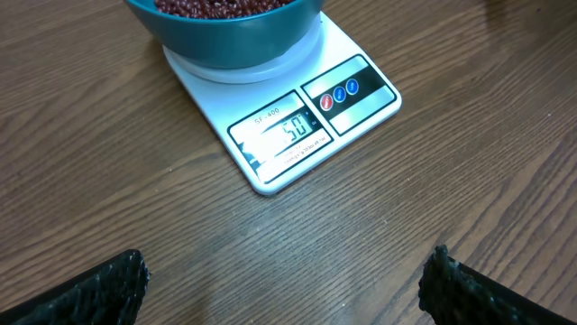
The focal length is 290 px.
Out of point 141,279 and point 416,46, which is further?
point 416,46

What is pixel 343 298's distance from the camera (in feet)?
0.671

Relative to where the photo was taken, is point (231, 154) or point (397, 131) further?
point (397, 131)

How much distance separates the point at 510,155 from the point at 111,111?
356mm

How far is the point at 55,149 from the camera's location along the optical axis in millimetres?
244

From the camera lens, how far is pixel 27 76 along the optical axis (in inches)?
10.80

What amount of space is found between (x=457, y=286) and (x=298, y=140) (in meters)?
0.168

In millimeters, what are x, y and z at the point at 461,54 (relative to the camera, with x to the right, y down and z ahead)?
(177, -112, 299)

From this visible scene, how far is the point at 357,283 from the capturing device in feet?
0.685

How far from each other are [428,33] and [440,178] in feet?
0.545

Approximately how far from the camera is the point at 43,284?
7.98 inches

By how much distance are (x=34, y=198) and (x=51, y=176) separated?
2.0 cm

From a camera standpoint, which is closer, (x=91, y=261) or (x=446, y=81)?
(x=91, y=261)

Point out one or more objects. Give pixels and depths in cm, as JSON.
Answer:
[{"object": "scale", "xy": [297, 117], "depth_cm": 24.0}, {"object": "bowl", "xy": [225, 32], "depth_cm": 17.5}]

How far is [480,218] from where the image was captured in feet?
0.755

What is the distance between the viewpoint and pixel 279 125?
9.31 inches

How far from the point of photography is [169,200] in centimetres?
22.9

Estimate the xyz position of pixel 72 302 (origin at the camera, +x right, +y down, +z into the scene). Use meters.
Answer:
(-0.049, 0.031, 0.065)
